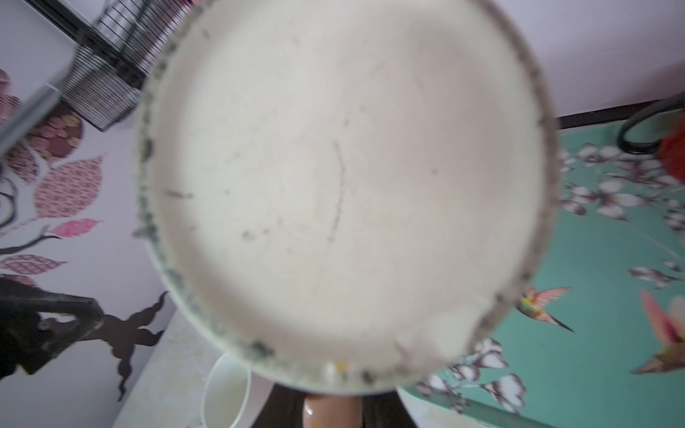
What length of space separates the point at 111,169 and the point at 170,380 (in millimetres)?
481

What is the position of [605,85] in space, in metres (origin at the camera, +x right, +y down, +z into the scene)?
(0.355, -0.143, 0.310)

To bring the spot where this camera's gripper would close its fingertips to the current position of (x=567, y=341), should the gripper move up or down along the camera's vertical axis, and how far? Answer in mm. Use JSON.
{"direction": "down", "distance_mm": 69}

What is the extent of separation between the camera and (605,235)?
24.2 centimetres

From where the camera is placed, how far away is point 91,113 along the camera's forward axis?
1.758ft

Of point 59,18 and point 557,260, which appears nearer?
point 557,260

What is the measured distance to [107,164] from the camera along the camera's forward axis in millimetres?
582

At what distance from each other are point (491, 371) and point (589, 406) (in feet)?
0.219

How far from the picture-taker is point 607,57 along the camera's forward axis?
11.50 inches

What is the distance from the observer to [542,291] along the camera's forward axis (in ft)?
0.810

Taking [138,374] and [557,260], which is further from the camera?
[138,374]

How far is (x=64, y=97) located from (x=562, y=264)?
89.4 cm

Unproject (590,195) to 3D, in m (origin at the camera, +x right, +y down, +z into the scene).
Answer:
(0.286, -0.008, 0.265)

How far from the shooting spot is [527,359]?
0.750 feet

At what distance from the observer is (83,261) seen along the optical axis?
21.76 inches

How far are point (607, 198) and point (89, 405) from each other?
1019mm

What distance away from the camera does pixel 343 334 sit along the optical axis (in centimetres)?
6.6

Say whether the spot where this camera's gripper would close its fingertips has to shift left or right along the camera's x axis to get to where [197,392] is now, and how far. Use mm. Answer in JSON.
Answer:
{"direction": "left", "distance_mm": 248}

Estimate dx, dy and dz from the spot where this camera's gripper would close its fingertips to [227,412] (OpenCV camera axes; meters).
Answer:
(-0.130, 0.194, 0.204)

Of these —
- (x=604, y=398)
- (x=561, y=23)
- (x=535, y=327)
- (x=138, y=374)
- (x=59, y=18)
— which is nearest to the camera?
(x=604, y=398)

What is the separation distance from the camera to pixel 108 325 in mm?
587

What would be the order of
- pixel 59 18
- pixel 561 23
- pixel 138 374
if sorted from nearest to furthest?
pixel 561 23, pixel 59 18, pixel 138 374

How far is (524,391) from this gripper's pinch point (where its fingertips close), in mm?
244

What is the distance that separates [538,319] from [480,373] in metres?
0.077

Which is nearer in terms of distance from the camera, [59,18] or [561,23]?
[561,23]

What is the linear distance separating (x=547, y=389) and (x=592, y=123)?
322mm

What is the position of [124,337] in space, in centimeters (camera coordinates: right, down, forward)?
(-52.8, 32.1, 60.8)
